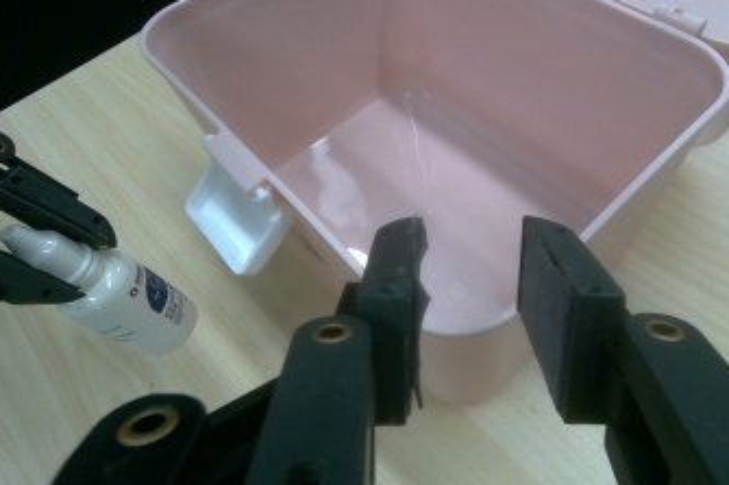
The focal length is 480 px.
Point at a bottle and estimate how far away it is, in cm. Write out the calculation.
Position in the image: (120, 290)
Edge pixels: (2, 234), (188, 334)
Size in pixels = √((188 − 2)² + (334 − 234)²) = 211 px
True size ≈ 8.0 cm
Depth = focal length × true size ÷ size in pixels = 480 × 8.0 ÷ 211 = 18.2 cm
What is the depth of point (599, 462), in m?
0.22
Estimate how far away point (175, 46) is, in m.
0.23
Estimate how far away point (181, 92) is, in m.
0.19
